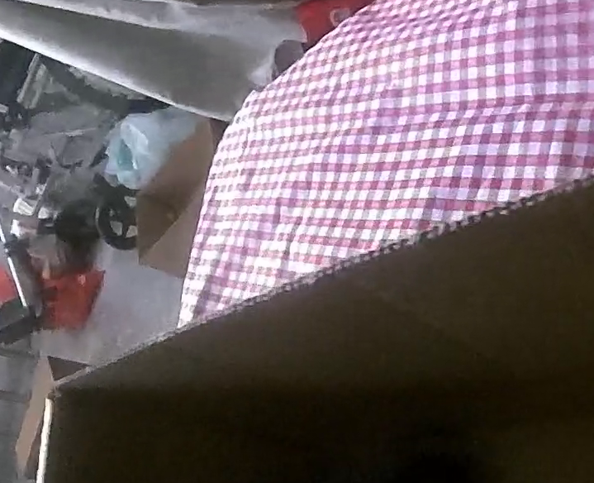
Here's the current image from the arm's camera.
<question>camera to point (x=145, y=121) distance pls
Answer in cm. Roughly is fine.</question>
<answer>around 136 cm</answer>
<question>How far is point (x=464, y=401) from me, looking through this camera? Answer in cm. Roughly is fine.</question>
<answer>around 15 cm</answer>
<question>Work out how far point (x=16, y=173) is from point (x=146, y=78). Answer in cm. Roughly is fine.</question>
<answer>around 48 cm</answer>
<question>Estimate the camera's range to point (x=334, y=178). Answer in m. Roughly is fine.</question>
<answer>around 0.29 m</answer>
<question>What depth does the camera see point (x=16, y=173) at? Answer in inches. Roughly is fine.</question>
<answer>around 55 in</answer>
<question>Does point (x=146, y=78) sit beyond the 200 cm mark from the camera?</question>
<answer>no</answer>
